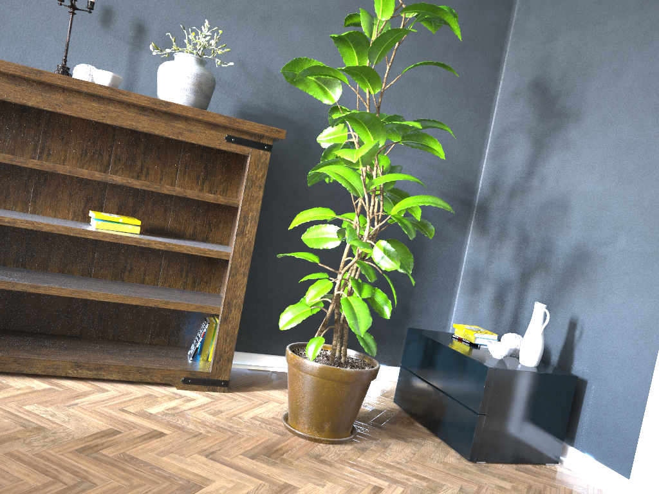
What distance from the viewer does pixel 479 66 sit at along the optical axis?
3241mm

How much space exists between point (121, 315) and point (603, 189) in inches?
88.6

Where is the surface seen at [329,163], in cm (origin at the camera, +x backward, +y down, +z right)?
(-228, -37, 0)

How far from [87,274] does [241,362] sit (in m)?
0.87

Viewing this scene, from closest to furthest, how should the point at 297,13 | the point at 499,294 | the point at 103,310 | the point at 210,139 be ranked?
the point at 210,139 → the point at 103,310 → the point at 297,13 → the point at 499,294

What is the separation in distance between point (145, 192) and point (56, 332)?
749 millimetres

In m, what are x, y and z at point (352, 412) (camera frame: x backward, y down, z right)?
(-2.18, 0.60, 0.09)

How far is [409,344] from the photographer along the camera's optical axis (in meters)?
2.76

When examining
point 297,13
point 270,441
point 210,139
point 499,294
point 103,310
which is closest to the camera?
point 270,441

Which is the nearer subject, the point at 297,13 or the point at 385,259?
the point at 385,259

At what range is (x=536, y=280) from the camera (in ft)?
9.13

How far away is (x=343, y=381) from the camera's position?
209 cm

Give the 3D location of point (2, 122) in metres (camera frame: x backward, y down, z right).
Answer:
(-2.42, -0.57, -1.38)

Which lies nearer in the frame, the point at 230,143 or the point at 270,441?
the point at 270,441

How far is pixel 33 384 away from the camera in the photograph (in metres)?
2.18

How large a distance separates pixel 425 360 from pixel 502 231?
35.9 inches

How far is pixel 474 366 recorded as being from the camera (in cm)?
228

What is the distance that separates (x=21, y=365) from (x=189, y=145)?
1.19 metres

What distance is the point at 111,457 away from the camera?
172 centimetres

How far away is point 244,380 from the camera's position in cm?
274

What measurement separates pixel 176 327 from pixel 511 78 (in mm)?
2267

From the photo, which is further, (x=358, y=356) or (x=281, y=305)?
(x=281, y=305)

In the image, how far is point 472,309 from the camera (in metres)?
3.21
